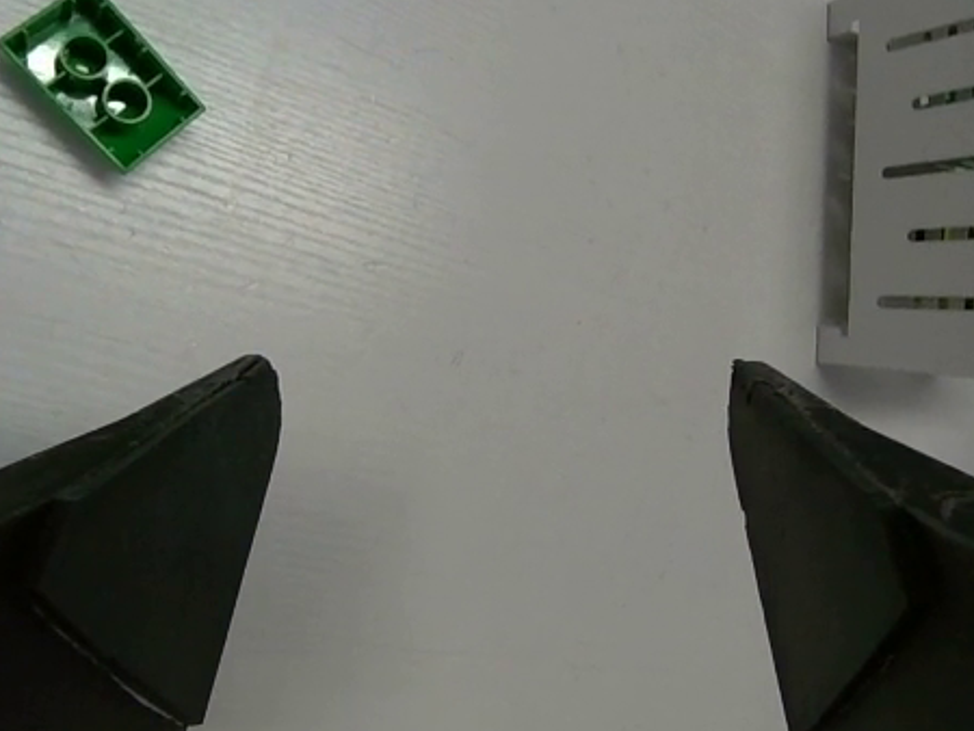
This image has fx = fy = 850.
- From this photo, how wide is the green lego seen at x=79, y=52?
- 0.032m
- Range to the green lego seen at x=79, y=52?
- 0.246m
